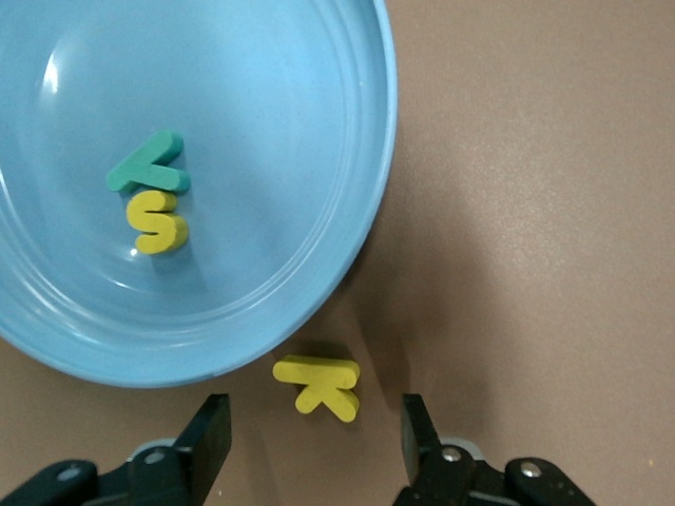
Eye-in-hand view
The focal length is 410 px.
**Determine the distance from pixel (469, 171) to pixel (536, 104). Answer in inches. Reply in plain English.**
Approximately 1.2 inches.

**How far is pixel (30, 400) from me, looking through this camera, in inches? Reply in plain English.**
Roughly 7.7 inches from the viewpoint.

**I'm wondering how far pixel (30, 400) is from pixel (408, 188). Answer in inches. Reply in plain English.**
~8.0 inches

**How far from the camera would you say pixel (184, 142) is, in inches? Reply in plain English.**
Roughly 6.4 inches from the viewpoint.

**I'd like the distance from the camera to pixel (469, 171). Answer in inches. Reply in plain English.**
Approximately 5.8 inches.

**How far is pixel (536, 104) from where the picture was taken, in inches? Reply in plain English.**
It's 5.6 inches away.

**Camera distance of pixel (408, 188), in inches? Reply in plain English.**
It's 6.0 inches away.

